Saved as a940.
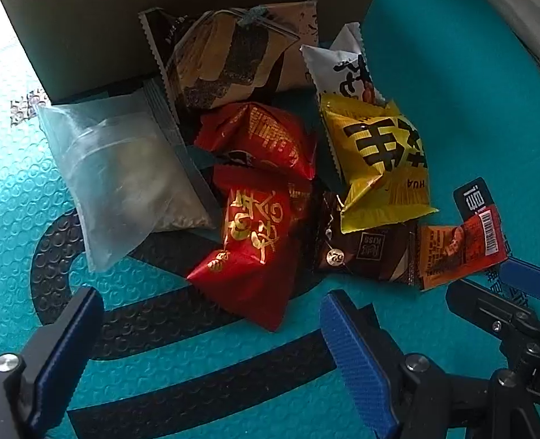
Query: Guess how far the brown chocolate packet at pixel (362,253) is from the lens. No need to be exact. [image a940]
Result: 18 cm
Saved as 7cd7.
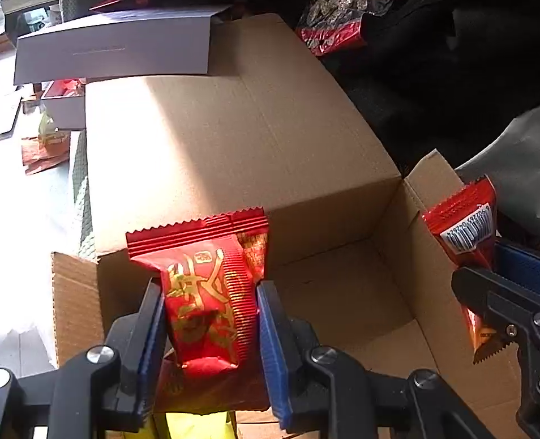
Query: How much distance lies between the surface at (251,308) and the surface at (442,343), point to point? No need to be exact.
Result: 22 cm
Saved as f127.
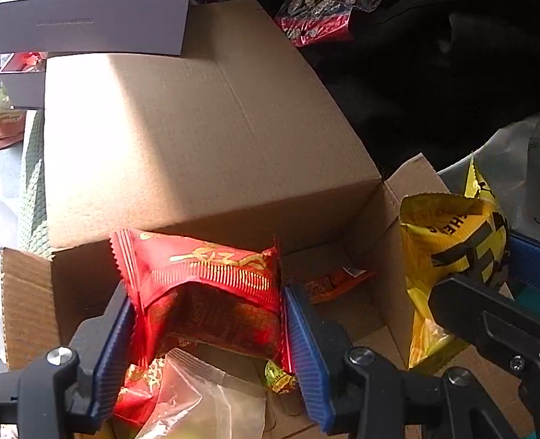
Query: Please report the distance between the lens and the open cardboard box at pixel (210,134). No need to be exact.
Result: 22 cm
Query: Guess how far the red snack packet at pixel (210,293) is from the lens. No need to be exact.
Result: 10 cm
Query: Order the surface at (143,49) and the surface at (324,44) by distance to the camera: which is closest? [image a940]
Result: the surface at (143,49)
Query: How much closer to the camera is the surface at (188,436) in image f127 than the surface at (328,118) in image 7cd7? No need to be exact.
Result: 11 cm
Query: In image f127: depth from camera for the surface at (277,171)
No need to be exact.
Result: 22 cm
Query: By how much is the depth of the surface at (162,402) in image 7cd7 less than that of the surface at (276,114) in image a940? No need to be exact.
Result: 6 cm
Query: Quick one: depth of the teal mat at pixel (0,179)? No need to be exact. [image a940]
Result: 16 cm
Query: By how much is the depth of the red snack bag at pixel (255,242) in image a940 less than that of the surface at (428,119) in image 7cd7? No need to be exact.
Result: 13 cm
